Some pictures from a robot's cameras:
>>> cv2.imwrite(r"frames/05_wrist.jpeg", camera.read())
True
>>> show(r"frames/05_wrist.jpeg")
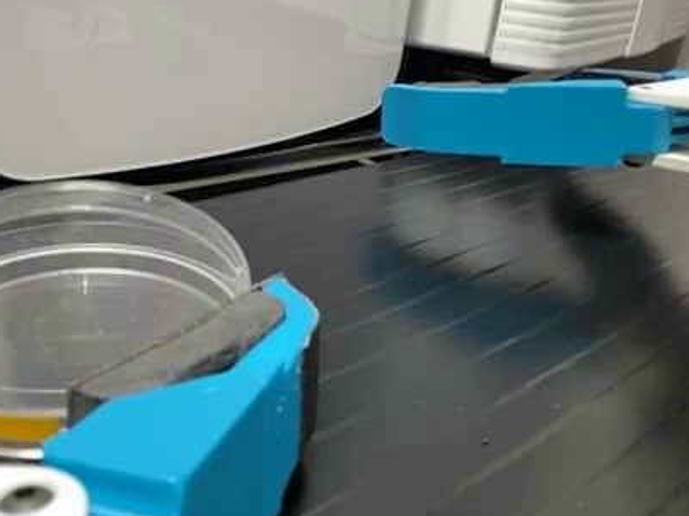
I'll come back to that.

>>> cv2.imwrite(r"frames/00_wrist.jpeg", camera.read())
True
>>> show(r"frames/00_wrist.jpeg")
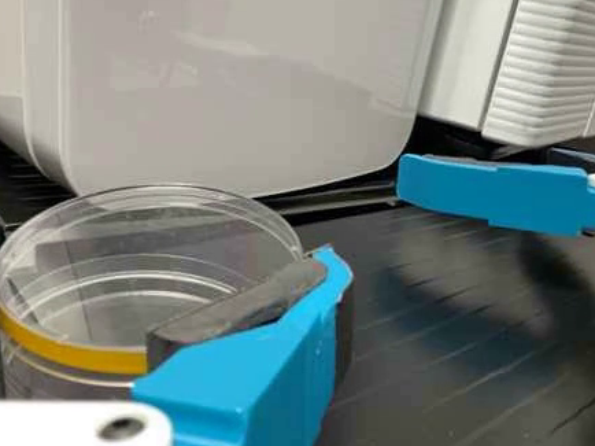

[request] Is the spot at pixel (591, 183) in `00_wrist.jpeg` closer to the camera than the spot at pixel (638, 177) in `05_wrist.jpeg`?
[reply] Yes
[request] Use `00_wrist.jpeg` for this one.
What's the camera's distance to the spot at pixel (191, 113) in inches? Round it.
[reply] 12
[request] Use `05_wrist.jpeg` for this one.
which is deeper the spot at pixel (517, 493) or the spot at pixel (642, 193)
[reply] spot at pixel (642, 193)
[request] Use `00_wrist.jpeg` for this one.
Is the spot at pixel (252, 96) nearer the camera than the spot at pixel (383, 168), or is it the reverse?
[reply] spot at pixel (252, 96)
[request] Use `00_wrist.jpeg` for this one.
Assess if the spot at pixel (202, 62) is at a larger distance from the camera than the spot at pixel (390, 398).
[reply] Yes
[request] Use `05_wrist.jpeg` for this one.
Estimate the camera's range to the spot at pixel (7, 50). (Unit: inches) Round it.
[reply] 10
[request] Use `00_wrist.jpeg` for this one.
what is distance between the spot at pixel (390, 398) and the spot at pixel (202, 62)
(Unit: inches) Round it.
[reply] 7
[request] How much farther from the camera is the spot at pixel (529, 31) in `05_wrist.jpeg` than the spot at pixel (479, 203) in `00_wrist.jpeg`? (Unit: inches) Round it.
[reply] 5
